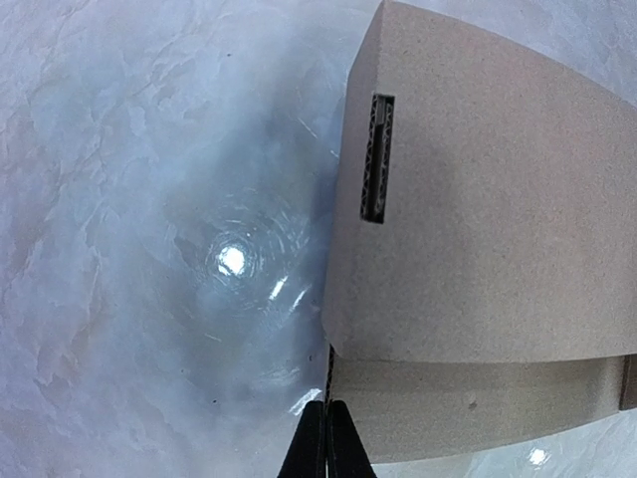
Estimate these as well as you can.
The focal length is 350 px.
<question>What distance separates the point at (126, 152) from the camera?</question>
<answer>129 mm</answer>
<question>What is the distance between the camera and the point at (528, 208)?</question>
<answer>77 mm</answer>
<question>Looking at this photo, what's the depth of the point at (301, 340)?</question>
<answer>133 mm</answer>
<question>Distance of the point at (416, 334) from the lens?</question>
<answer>73 mm</answer>
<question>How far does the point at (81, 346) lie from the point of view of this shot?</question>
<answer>127 mm</answer>
